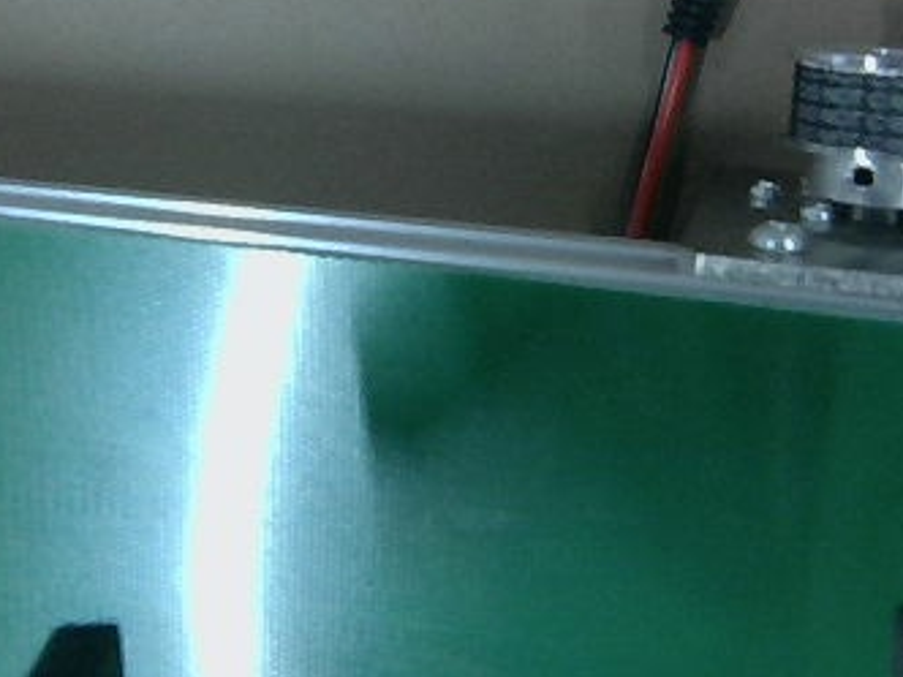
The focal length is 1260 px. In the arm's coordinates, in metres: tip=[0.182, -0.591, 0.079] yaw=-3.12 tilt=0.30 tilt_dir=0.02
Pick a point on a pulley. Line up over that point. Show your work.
Pulley: at (893, 110)
Where the gripper would land: (522, 599)
Offset right in the image ≈ 0.047 m
Offset up in the image ≈ 0.066 m
Image right, in the arm's axes = (cos(yaw), sin(yaw)) = (cos(-3.12), sin(-3.12)) = (-1.000, -0.022)
Image up, in the arm's axes = (-sin(yaw), cos(yaw)) = (0.022, -1.000)
Move = offset right × image right + offset up × image up = 0.047 × (-1.000, -0.022) + 0.066 × (0.022, -1.000) = (-0.046, -0.067) m
New position = tip + move = (0.182, -0.591) + (-0.046, -0.067) = (0.136, -0.658) m
Length of the move = √((-0.046)² + (-0.067)²) = 0.081 m
Lined up to begin with (within 0.02 m)? 0.081 ≥ 0.02, so no
